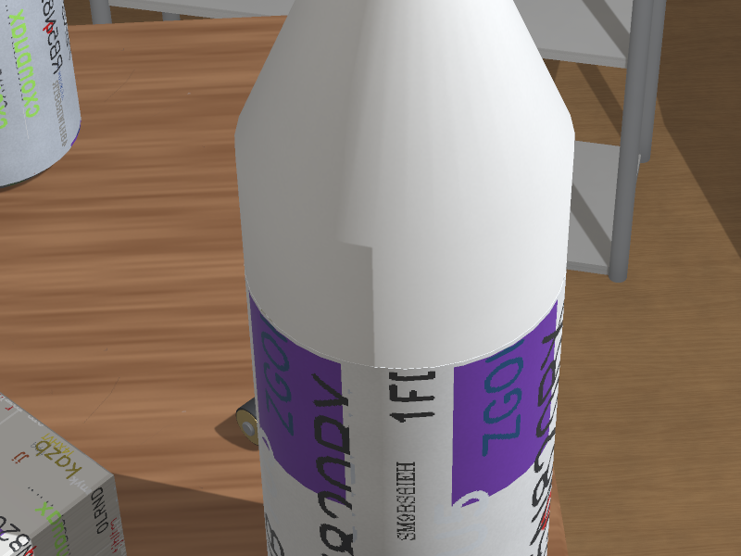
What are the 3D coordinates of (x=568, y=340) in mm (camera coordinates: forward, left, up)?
(1941, -193, -61)

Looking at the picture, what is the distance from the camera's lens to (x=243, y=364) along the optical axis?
2.141ft

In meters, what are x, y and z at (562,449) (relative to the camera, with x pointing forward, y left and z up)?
(1.837, -0.178, -0.159)

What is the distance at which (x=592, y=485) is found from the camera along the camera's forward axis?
1.80 meters

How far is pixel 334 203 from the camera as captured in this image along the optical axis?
0.42 meters

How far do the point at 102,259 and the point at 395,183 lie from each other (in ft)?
0.97

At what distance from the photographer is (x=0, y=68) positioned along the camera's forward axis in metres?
0.68

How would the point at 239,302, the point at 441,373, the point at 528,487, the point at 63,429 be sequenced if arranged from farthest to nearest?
1. the point at 239,302
2. the point at 63,429
3. the point at 528,487
4. the point at 441,373

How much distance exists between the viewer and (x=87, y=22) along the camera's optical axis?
234.1cm

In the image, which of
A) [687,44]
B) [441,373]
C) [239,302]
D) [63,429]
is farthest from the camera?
[687,44]

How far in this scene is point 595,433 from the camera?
1852mm

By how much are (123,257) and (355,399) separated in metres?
0.26

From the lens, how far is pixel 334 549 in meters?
0.49

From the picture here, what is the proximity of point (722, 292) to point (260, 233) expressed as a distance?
159.6 cm

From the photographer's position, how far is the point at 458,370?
1.455 feet

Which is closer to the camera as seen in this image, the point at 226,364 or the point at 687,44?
the point at 226,364

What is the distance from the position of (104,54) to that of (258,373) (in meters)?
0.33

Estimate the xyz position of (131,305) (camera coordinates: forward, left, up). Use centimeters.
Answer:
(67.4, 8.1, -0.9)

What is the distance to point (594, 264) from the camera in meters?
2.00

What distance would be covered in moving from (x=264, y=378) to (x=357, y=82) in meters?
0.10

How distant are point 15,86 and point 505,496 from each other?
0.930ft

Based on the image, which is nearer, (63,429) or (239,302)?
(63,429)
